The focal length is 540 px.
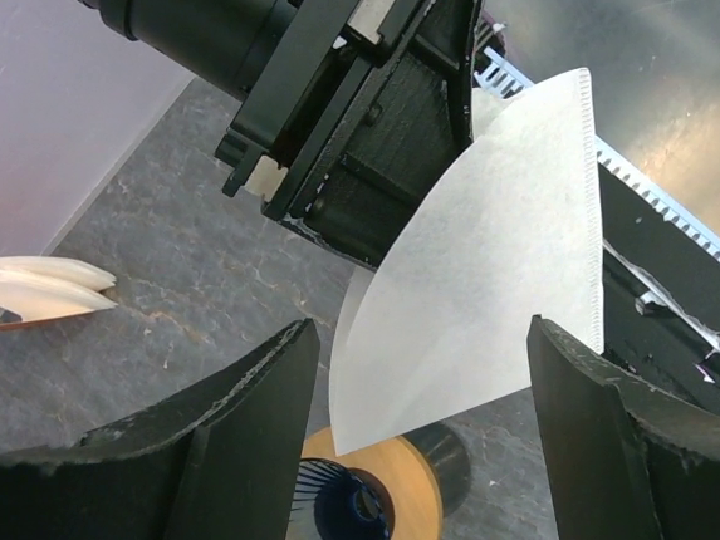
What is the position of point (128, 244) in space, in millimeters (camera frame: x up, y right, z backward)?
(31, -273, -685)

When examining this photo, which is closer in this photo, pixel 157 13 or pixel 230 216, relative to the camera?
pixel 157 13

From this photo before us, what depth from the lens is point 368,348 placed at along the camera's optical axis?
0.173 meters

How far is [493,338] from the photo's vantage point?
18.6 cm

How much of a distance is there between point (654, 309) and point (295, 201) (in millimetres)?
386

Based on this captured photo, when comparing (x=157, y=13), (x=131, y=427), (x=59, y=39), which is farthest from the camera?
(x=59, y=39)

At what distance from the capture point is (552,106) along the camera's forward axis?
6.55 inches

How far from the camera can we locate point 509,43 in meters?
0.506

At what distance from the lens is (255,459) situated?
0.100m

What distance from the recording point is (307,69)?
126mm

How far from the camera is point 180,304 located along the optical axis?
0.641 meters

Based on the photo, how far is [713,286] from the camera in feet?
1.334

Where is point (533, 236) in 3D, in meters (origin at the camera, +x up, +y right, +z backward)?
(0.011, 0.058, -0.177)

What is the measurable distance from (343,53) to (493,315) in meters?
0.097

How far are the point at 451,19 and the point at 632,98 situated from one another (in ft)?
1.254

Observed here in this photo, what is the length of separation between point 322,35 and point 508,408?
1.359 ft

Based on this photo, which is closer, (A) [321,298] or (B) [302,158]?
(B) [302,158]

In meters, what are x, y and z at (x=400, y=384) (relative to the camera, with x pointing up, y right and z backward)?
(-0.038, 0.014, -0.182)

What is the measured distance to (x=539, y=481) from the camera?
45.3 cm

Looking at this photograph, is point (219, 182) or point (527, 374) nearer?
point (527, 374)

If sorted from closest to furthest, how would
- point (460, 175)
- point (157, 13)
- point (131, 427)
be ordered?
point (131, 427), point (157, 13), point (460, 175)

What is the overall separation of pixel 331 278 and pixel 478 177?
406mm

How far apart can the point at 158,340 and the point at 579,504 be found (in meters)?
0.611
